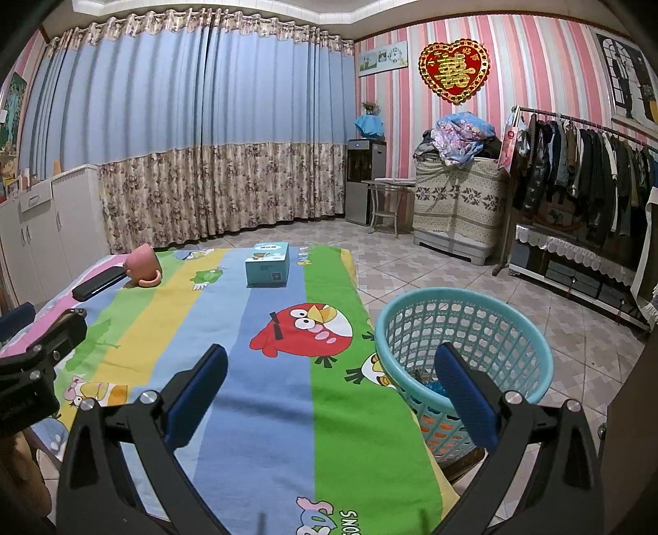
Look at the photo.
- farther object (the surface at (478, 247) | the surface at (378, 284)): The surface at (478, 247)
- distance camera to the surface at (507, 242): 1.8 m
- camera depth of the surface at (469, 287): 1.5 m
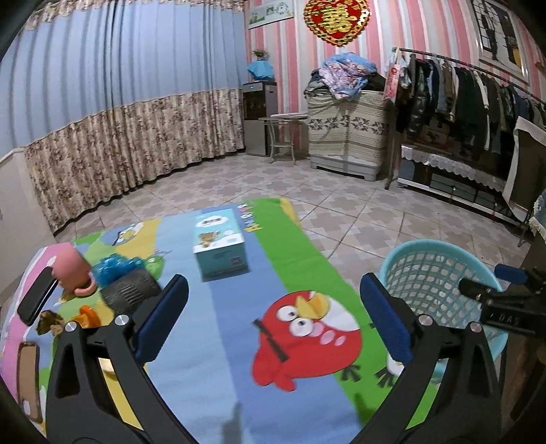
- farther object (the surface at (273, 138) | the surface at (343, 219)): The surface at (273, 138)
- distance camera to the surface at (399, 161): 1.7 m
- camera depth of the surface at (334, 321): 0.2 m
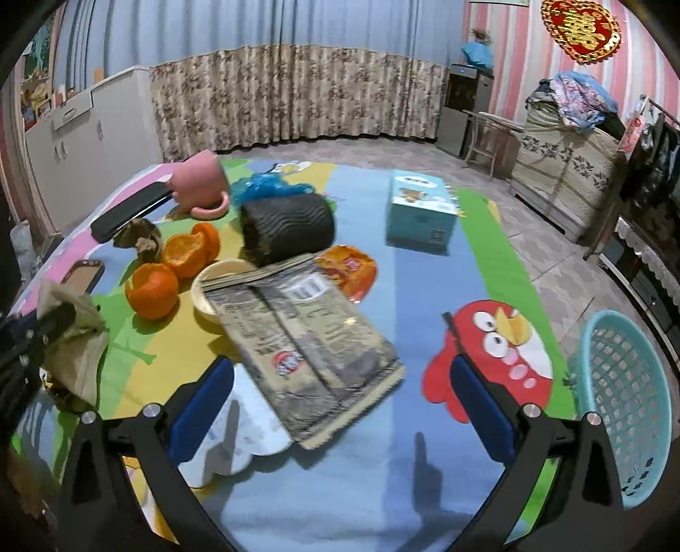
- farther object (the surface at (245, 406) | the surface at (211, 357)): The surface at (211, 357)
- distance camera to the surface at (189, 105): 1.5 m
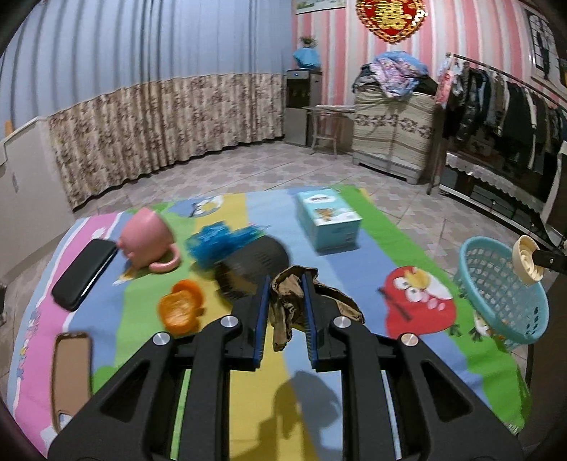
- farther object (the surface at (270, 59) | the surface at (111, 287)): The surface at (270, 59)
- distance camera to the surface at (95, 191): 1.5 m
